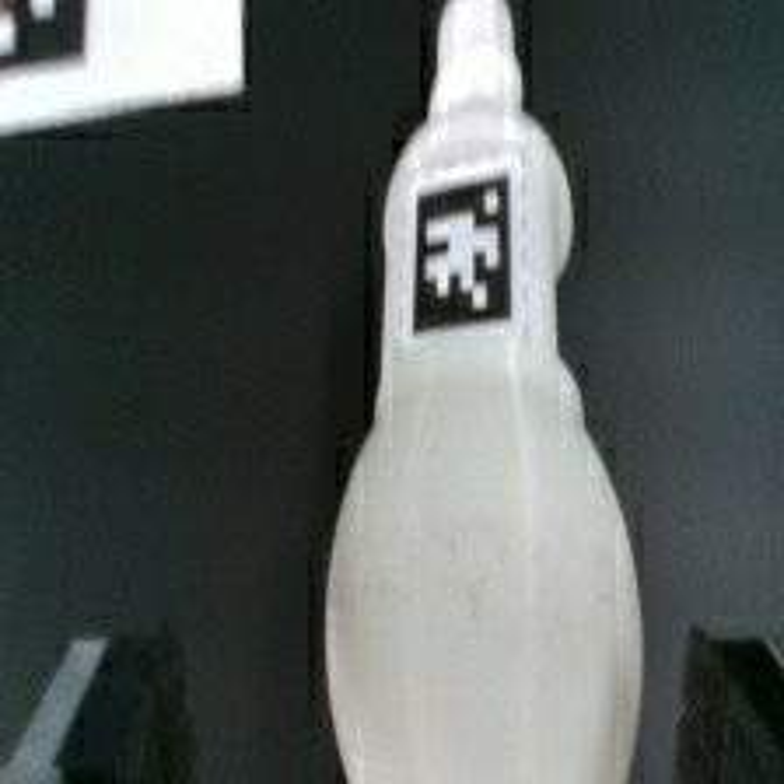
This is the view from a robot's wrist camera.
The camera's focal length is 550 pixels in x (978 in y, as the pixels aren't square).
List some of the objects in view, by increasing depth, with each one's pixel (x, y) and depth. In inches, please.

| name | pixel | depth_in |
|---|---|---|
| white plastic bottle | [484, 617] | 3.3 |
| white marker card | [61, 61] | 7.1 |

